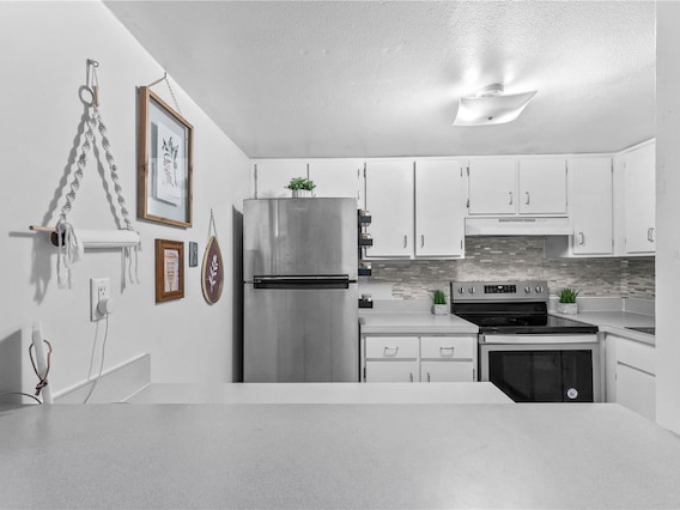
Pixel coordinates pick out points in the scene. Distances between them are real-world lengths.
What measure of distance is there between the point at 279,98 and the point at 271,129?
470mm

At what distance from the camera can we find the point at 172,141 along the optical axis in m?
1.62

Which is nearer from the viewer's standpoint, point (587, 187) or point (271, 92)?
point (271, 92)

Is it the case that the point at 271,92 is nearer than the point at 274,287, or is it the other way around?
the point at 271,92

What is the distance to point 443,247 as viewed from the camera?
3.02m

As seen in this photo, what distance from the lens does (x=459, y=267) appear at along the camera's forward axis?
3.32 metres

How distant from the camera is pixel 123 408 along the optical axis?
2.50 feet

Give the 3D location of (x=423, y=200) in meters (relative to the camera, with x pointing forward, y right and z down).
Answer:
(3.04, 0.66, -0.44)

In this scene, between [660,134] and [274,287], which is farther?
[274,287]

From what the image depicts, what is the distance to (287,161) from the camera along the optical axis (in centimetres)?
307

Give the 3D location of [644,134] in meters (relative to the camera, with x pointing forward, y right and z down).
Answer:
(2.62, 2.07, -0.82)

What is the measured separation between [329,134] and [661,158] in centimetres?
210

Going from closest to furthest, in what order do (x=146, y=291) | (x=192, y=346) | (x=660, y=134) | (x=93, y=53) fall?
(x=660, y=134), (x=93, y=53), (x=146, y=291), (x=192, y=346)

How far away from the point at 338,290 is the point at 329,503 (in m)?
2.10

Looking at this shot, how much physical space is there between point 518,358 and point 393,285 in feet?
3.68

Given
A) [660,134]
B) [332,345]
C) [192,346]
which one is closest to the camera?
[660,134]

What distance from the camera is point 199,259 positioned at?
1.99m

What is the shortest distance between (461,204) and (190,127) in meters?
2.11

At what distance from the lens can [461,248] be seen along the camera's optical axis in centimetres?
303

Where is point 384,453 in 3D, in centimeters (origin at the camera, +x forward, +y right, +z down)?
(57, 7, 30)

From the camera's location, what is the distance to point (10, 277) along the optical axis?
0.84 meters

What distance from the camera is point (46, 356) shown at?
0.92 m

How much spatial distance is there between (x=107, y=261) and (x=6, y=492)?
829mm
